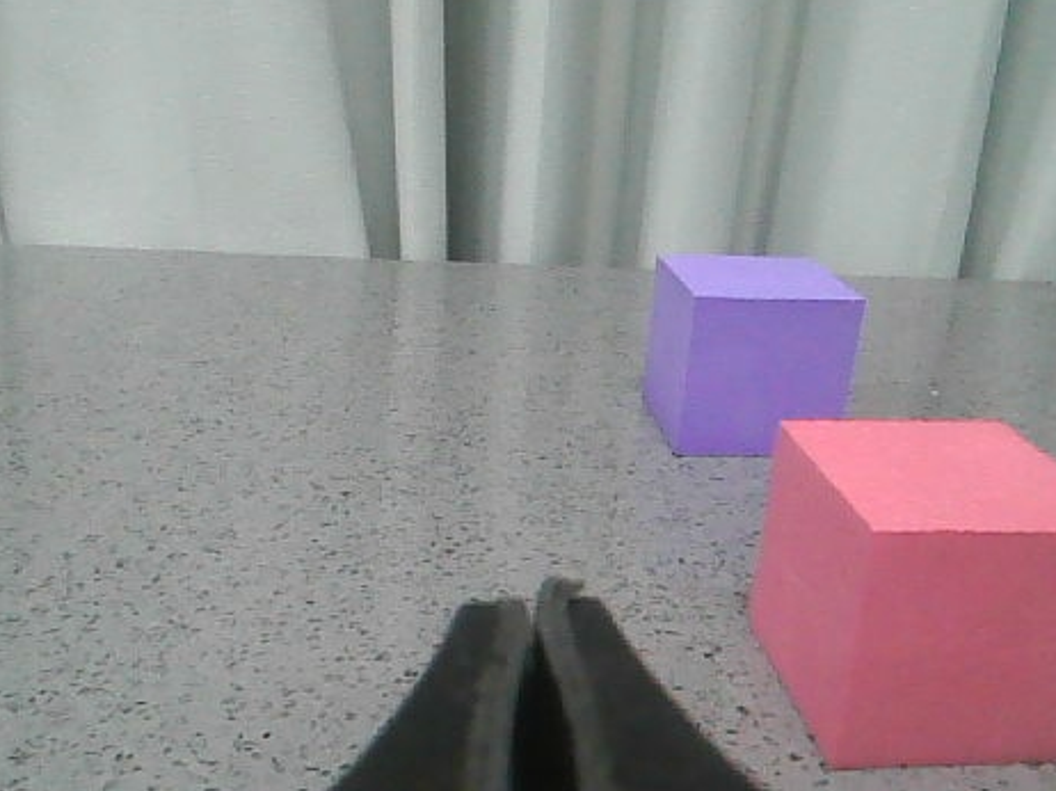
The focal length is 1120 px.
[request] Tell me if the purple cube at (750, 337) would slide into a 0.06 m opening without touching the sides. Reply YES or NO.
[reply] NO
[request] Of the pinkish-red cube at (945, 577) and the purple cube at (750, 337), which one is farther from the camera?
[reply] the purple cube
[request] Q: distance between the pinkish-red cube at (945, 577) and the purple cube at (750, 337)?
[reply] roughly 0.166 m
